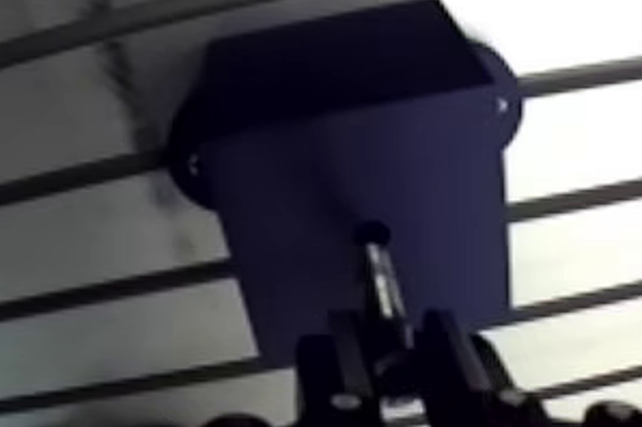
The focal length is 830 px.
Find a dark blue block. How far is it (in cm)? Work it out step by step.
Position in the image: (339, 132)
Edge pixels: (210, 209), (504, 152)
Size in the image = sqrt((504 - 210)**2 + (209 - 152)**2) = 299 px
True size ~ 7.6 cm
Depth = focal length * true size / size in the image = 830 * 7.6 / 299 = 21.1 cm
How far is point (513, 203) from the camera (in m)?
0.297
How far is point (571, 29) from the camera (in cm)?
24.9
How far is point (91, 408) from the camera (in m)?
0.350
